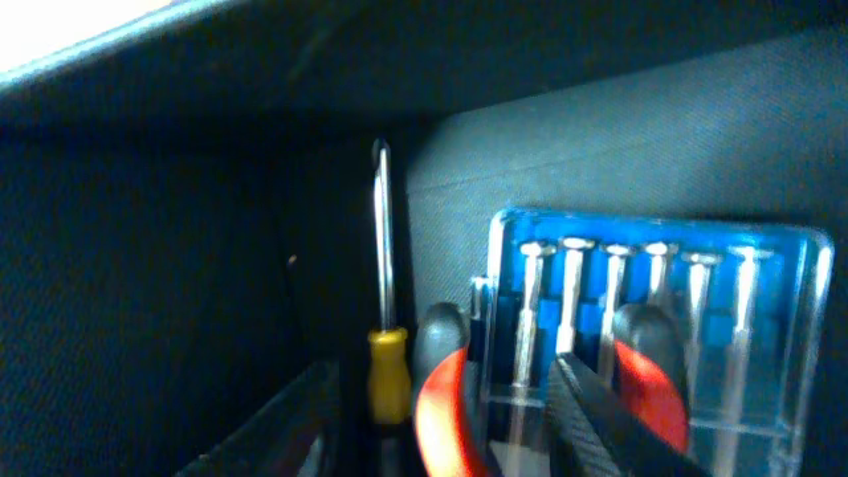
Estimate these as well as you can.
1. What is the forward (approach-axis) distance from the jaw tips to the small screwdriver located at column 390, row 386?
1.6 centimetres
